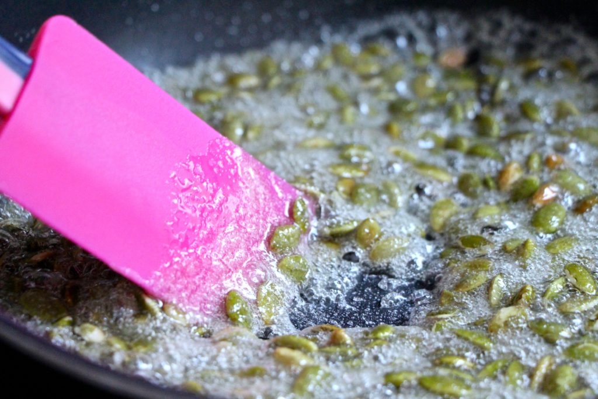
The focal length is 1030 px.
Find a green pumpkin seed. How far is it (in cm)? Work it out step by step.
Location: (295, 343)
Endpoints: (271, 339), (317, 347)
Span in pixels = √((317 − 271)² + (347 − 339)²) = 47 px
Physical span ≈ 1.1 cm
Distance from the camera = focal length × physical span / span in pixels = 1030 × 1.1 / 47 = 24.1 cm
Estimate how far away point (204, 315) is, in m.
0.268
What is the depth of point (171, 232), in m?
0.263
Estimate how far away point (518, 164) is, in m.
0.325
